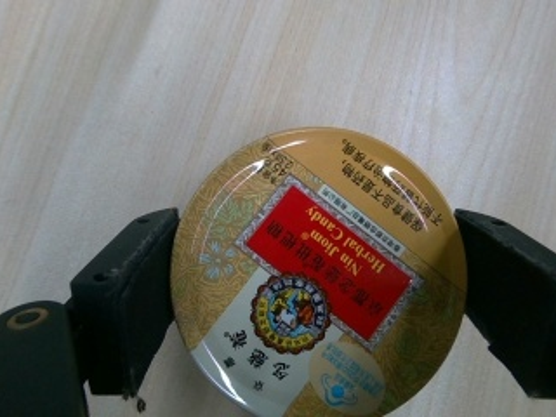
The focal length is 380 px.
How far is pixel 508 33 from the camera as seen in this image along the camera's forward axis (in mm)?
136

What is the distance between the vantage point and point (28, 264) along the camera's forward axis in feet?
0.376

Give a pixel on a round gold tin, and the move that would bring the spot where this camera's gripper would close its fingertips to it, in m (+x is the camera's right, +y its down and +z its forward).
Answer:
(317, 277), offset (-0.002, 0.007, -0.031)

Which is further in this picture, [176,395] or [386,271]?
[176,395]

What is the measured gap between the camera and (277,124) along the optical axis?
0.125 m

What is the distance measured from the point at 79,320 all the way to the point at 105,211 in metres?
0.058

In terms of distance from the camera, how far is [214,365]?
0.081 meters

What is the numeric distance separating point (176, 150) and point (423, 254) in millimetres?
81

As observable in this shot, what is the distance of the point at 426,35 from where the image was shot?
133 mm

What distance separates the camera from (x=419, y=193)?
86 millimetres

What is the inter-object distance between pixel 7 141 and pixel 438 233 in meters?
0.128

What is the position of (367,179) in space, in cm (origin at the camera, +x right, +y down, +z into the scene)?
(2.0, -0.6, 8.5)

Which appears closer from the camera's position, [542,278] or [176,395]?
[542,278]

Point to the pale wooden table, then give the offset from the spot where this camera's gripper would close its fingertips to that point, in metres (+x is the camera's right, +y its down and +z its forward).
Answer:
[44,112], offset (-0.085, -0.038, 0.006)

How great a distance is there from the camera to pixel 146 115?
0.400 feet

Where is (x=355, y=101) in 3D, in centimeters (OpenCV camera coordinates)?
(2.6, -3.7, 12.9)

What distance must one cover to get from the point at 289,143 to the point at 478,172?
0.265ft

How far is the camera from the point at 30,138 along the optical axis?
4.65 inches
